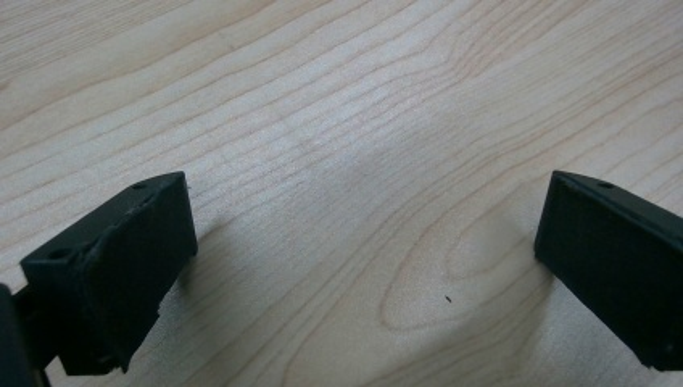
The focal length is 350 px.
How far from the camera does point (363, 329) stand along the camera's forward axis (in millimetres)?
90

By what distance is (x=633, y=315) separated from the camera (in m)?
0.063

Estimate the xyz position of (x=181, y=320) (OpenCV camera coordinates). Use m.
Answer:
(-0.042, 0.033, 0.090)

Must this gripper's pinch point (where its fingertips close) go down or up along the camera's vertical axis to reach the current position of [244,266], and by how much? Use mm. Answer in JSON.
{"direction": "down", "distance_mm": 18}

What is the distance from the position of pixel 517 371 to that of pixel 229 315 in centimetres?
7.5

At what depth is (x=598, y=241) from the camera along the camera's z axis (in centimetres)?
6.9

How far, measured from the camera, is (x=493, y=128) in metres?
0.113

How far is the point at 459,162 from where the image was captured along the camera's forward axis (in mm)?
108

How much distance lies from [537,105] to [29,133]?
0.163 metres

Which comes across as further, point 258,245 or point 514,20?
point 514,20

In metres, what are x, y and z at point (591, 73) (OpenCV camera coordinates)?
(0.088, -0.042, 0.122)

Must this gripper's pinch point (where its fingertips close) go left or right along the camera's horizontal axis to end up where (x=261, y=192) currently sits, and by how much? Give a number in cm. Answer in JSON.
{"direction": "left", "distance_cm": 3.3}

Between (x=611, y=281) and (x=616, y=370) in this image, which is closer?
(x=611, y=281)

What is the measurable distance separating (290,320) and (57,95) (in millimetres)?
105

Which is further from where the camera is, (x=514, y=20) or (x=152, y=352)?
(x=514, y=20)

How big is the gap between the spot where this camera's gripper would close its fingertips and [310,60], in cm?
5.3

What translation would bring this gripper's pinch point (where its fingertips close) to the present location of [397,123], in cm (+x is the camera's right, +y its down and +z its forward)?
(0.8, -2.5, 0.1)

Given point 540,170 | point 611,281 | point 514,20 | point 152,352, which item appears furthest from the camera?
point 514,20

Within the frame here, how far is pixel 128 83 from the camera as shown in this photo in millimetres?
116

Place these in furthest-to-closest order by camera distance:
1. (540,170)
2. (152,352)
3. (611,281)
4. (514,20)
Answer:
(514,20)
(540,170)
(152,352)
(611,281)

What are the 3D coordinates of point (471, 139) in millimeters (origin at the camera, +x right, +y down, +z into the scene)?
(41, -17, 111)

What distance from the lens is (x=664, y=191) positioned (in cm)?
10.6

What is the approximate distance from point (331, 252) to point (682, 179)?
11.1 centimetres

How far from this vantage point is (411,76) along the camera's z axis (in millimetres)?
119

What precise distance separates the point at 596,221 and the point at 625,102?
7.6cm

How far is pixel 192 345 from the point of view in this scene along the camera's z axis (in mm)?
88

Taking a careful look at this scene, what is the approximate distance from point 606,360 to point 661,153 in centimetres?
6.9
